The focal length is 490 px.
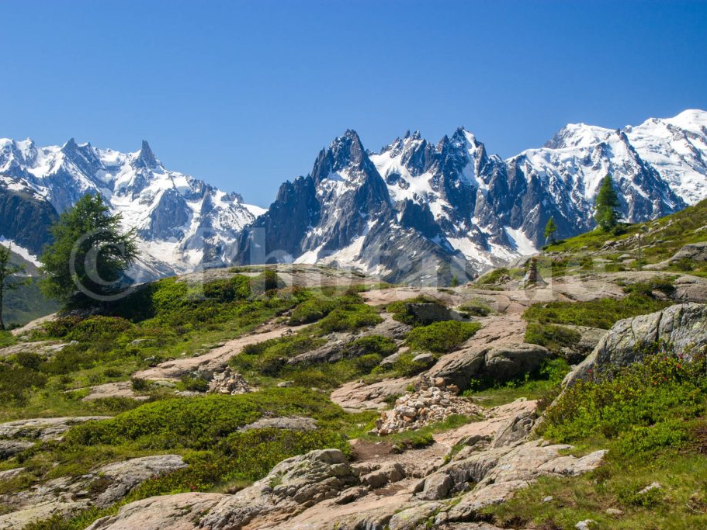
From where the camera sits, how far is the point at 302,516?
10500mm

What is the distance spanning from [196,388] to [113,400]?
3782 mm

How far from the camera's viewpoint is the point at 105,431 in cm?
1736

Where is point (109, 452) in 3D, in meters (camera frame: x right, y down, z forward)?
(-7.82, 5.99, 15.79)

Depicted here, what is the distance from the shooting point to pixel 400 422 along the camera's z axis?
17952 millimetres

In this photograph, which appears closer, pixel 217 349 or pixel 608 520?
pixel 608 520

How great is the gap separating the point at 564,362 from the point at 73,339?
3178cm

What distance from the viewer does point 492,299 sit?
38.9 meters

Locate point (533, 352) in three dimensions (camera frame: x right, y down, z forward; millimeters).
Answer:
(8580, 4189, 23329)

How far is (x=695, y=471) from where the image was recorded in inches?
319

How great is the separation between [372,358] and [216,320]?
624 inches

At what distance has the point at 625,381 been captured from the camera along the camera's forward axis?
12.4 m

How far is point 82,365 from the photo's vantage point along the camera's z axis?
95.1 ft

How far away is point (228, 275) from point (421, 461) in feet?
121

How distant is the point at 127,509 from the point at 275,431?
575 centimetres

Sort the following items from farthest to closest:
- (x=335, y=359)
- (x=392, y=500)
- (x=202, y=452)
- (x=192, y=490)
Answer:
(x=335, y=359) > (x=202, y=452) > (x=192, y=490) > (x=392, y=500)

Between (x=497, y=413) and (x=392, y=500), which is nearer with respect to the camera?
(x=392, y=500)

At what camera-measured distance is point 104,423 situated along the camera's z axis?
58.5 feet

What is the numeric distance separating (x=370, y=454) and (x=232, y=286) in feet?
106

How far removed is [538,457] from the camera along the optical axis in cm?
1043

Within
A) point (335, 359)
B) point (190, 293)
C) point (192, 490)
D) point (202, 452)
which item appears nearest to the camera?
point (192, 490)

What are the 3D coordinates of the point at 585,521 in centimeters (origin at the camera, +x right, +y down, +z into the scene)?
(363, 401, 765)

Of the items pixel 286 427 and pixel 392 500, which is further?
pixel 286 427
